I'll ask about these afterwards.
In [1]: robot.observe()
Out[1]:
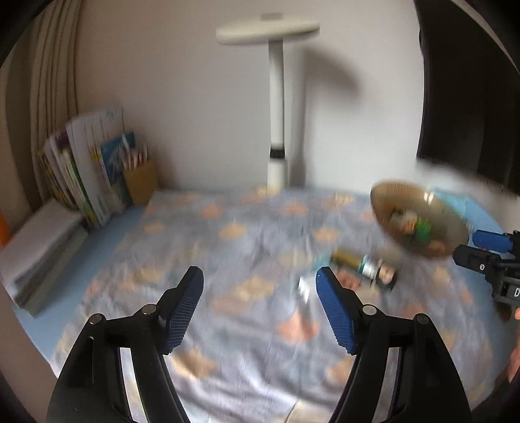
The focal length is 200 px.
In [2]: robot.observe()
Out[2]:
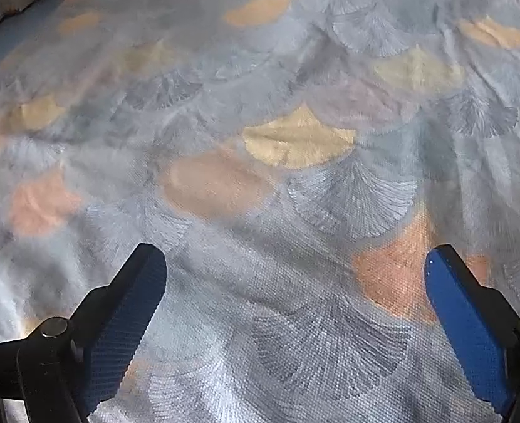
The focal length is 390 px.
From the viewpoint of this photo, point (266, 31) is 9.5 in away.
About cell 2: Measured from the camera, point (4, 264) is 6.3 in away.
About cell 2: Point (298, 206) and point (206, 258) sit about 1.7 in from each other.
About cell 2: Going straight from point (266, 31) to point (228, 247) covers 6.3 in.
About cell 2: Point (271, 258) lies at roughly 5.9 in from the camera.
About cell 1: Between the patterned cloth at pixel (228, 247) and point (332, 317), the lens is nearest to point (332, 317).
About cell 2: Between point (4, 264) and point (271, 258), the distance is 5.2 in.
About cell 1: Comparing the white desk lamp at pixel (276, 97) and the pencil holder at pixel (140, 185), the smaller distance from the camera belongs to the white desk lamp.
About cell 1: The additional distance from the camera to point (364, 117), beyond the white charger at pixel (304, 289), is 5.2 in.
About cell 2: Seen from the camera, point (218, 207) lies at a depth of 6.6 in.
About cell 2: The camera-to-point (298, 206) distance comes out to 6.4 in.
